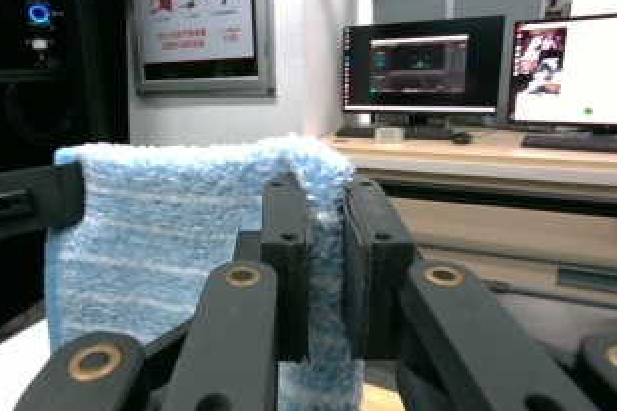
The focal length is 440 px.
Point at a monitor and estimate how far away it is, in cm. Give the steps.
Position in the image: (606, 68)
Edge pixels: (604, 15), (608, 131)
Size in pixels = √((608 − 604)² + (131 − 15)²) = 116 px
Actual size ≈ 36.7 cm
Depth = focal length × actual size / size in pixels = 440 × 36.7 / 116 = 139.2 cm
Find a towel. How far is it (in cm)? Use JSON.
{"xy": [170, 194], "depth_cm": 15.1}
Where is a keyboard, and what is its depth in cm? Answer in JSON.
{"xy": [592, 144], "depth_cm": 131.5}
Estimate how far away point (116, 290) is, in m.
0.15
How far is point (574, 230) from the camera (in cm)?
125.0
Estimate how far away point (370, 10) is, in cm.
199.0
